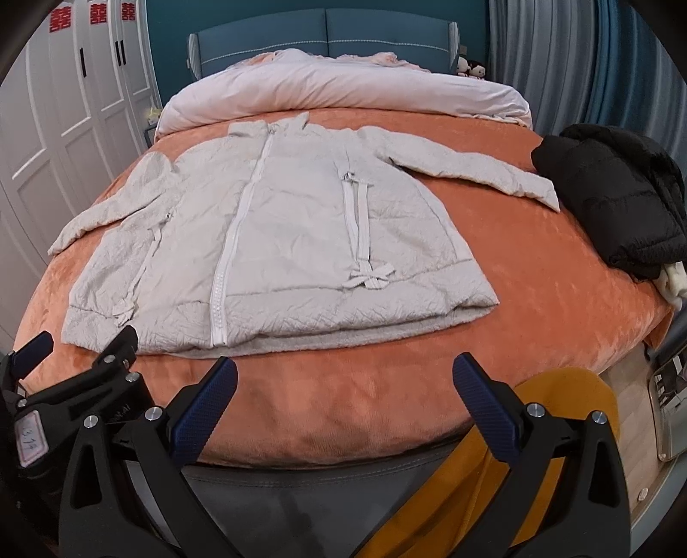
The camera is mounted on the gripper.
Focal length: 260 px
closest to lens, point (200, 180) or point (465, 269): Point (465, 269)
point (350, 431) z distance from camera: 18.9 cm
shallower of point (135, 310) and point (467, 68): Point (135, 310)
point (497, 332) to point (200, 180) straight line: 54.2 cm
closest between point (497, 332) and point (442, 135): Point (497, 332)
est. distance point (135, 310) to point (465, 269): 36.4 cm
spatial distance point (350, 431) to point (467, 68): 236.9 cm
